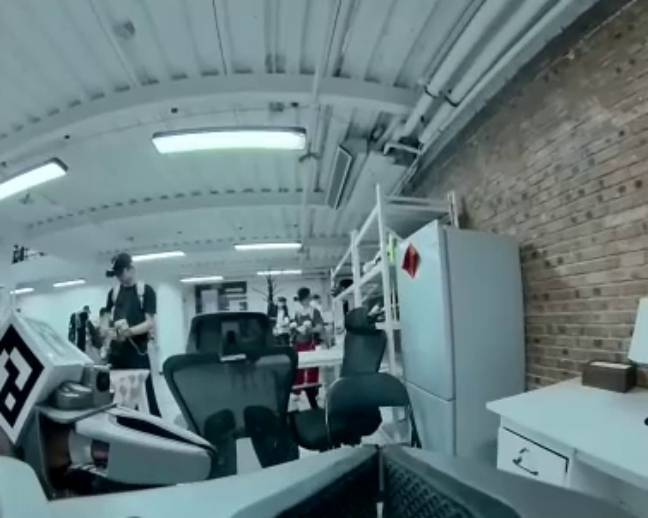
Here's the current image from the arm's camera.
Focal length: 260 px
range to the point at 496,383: 1.02 m
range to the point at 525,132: 1.24 m
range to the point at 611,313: 0.67 m
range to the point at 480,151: 1.66 m
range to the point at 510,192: 1.37 m
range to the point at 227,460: 0.88 m
